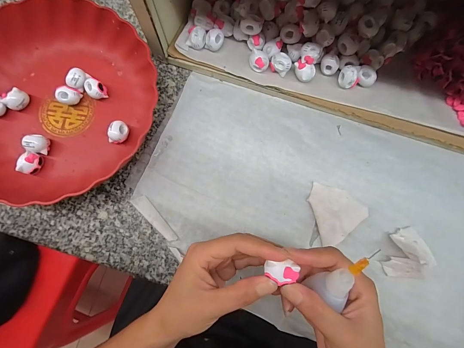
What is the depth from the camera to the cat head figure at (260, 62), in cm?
30.5
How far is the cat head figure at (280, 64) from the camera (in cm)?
30.4
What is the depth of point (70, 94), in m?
0.30
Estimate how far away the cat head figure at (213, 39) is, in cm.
31.0
